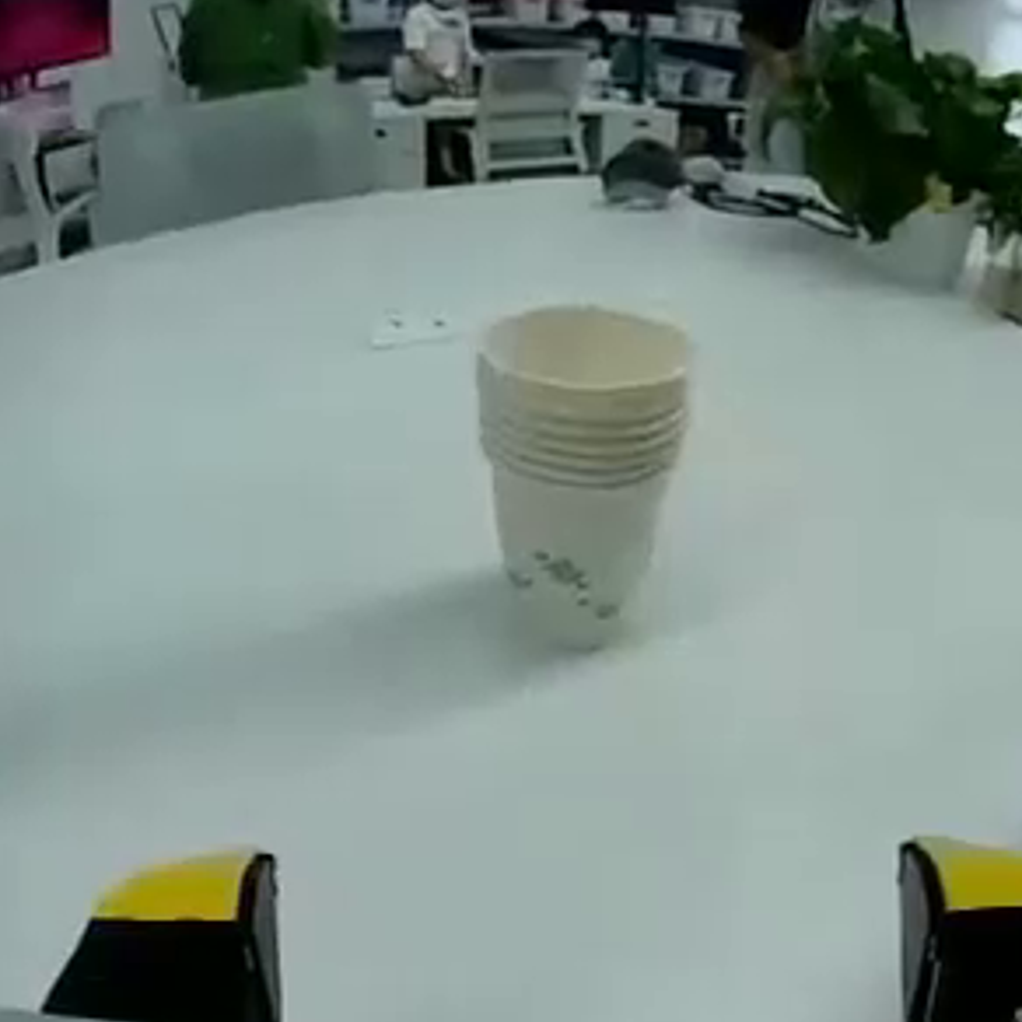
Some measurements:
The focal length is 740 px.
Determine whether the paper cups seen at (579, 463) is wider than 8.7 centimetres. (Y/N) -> N.
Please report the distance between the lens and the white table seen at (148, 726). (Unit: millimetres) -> 248
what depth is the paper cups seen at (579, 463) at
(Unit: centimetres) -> 23.8
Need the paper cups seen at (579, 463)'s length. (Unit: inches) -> 5.2
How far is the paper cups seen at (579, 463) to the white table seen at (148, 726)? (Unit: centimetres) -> 19.8
